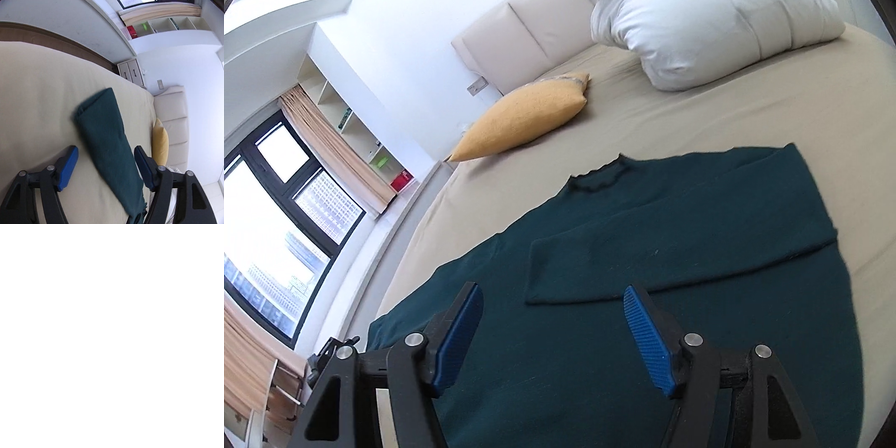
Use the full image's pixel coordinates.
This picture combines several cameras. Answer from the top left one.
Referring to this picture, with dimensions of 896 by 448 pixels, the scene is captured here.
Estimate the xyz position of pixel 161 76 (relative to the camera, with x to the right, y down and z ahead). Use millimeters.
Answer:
(889, -633, 1671)

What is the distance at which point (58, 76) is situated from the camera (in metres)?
0.108

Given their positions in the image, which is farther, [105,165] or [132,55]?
[132,55]

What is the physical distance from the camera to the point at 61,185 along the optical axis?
0.054 m

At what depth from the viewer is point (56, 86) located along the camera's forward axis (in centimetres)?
10.5

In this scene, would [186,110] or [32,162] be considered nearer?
[32,162]

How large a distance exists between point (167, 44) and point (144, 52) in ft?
1.627

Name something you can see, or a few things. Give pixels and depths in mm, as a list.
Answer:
- bedside cabinet (131, 72): 1529 mm

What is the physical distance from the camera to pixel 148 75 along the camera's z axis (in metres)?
1.736

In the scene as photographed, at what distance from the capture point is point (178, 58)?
1.476 metres

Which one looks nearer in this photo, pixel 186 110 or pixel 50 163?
pixel 50 163

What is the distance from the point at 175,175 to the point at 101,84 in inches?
7.00

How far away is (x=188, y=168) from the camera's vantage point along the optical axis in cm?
153.2

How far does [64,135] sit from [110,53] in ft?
4.563

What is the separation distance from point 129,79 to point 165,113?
0.804 m

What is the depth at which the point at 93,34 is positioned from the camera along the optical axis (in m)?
0.764

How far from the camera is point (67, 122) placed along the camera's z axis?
11.1 centimetres

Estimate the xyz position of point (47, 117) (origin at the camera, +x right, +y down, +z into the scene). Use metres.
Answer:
(-0.063, 0.005, 0.090)
